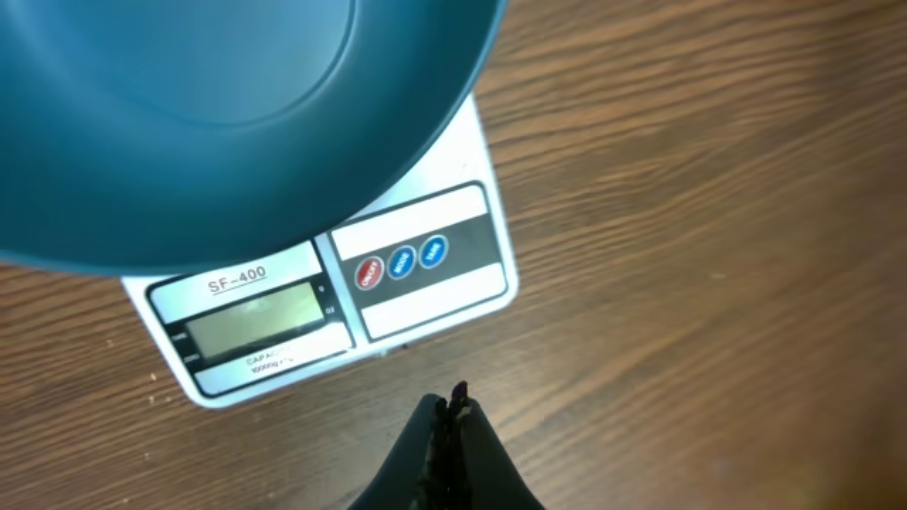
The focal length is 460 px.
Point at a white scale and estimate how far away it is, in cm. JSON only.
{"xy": [260, 323], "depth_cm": 19.0}
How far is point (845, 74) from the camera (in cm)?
24.3
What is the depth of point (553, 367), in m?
0.241
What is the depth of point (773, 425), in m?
0.278
